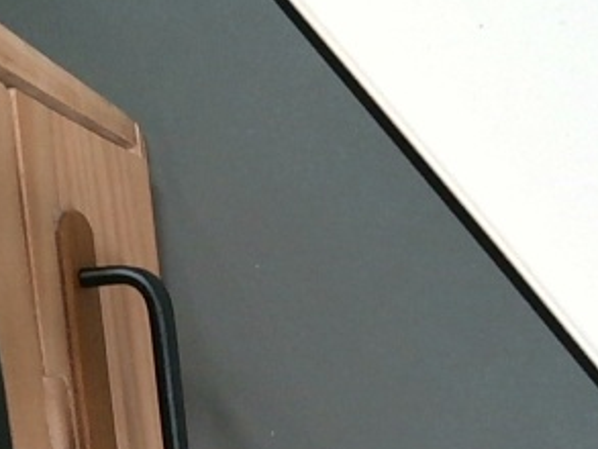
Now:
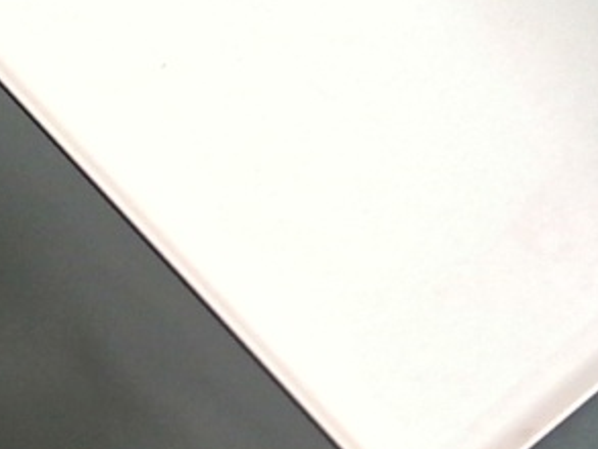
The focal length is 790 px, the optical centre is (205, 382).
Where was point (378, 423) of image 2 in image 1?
out of view
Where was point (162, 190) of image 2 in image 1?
[470, 149]
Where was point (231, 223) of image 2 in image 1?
[539, 184]
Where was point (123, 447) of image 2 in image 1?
[403, 402]
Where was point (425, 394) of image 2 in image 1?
out of view
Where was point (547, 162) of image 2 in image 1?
out of view
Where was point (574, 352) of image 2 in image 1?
out of view
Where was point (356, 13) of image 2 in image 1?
out of view
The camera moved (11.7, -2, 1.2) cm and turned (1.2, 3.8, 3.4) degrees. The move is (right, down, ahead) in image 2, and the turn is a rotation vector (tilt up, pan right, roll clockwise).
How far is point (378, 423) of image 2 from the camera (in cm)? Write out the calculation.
Match in image 1: out of view, so can't triangulate
Depth by eye ~ 37.9 cm
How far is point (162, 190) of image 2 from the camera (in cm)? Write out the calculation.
Match in image 1: (470, 149)
Lens distortion: small
Corrected for the turn = (470, 149) rotated by (-1.2, -3.8, -3.4) degrees = (398, 158)
Parallax in x = 398 - 162 = 236 px
Pixels from centre = 398 - 205 = 193 px
Depth = (focal length * move right - pixels from centre * move ahead) / parallax = (790 * 11.7 - 193 * 1.2) / 236 = (9243 - 231.6) / 236 = 9011.4 / 236 = 38.2 cm
